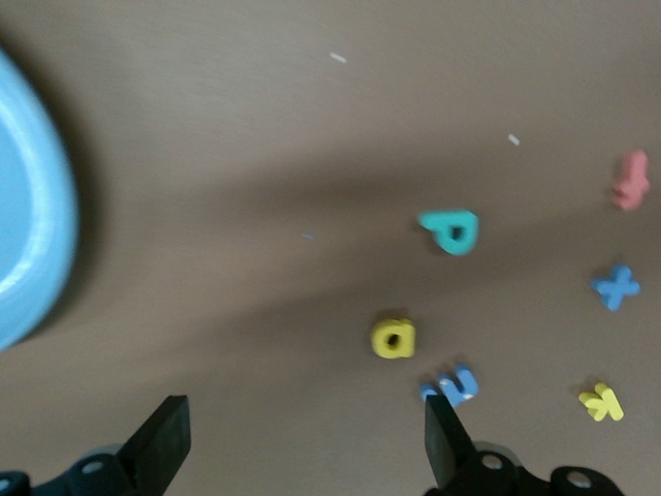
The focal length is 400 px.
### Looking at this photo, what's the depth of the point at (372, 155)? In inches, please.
9 in.

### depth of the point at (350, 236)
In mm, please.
234 mm.

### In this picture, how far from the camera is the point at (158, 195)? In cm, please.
21 cm.

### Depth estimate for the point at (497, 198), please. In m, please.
0.24 m.

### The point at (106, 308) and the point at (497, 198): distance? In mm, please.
237 mm.

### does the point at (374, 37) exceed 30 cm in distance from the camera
No.

